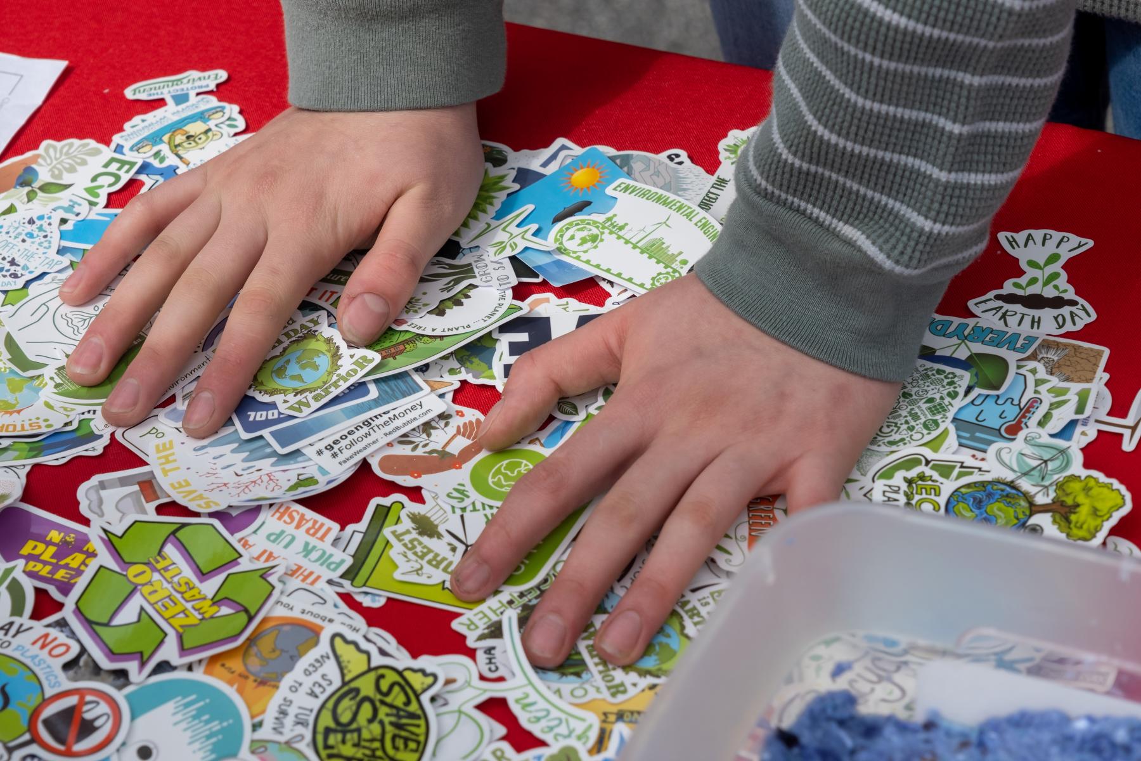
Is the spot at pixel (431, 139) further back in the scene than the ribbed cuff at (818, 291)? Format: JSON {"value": true}
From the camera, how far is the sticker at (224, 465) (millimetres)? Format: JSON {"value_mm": 576}
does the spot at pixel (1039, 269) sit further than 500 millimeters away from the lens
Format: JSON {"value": true}
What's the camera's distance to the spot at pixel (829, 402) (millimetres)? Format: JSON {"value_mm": 566}
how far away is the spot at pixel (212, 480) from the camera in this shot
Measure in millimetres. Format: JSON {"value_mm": 570}
